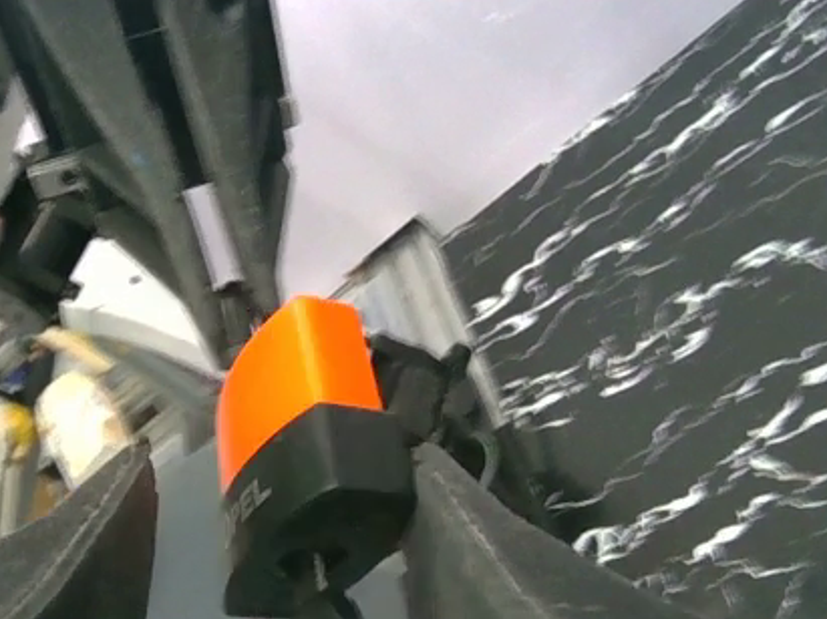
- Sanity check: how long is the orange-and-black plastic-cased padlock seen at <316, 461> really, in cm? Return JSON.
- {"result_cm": 4.3}
